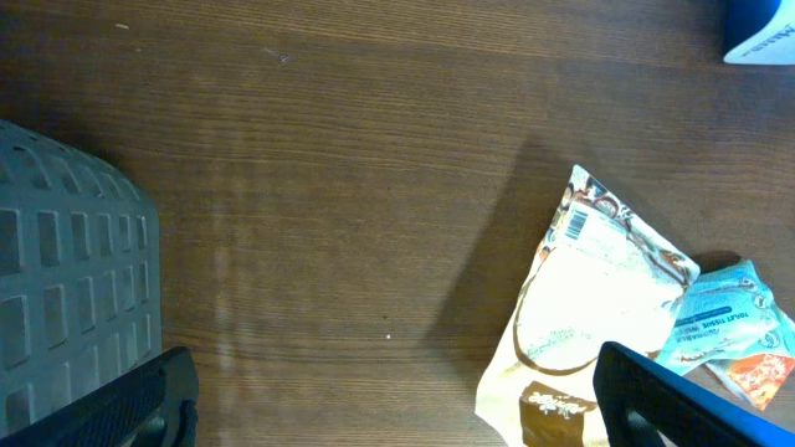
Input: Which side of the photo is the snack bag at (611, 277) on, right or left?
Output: Right
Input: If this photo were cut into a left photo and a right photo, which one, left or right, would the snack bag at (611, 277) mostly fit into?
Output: Right
